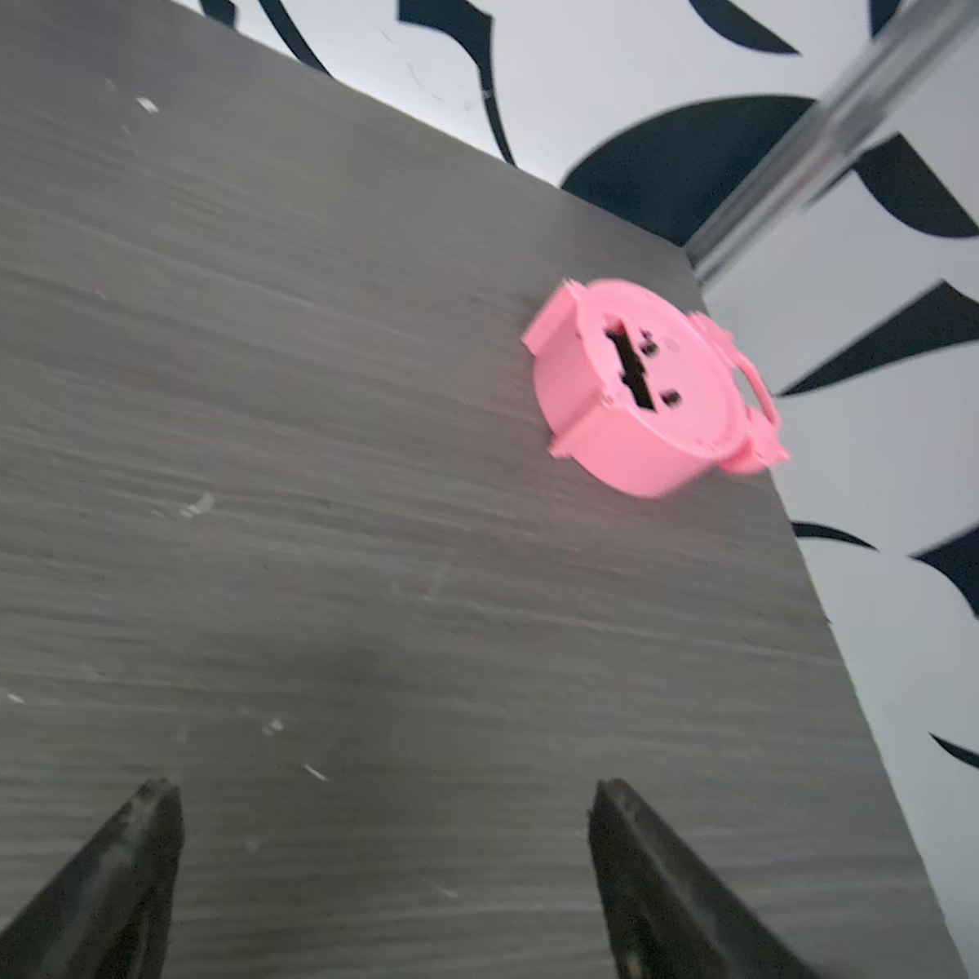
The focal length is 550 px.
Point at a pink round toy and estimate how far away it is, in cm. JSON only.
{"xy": [652, 416], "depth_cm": 25.5}
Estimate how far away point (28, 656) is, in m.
0.147
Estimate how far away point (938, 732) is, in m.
0.313
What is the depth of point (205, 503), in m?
0.187
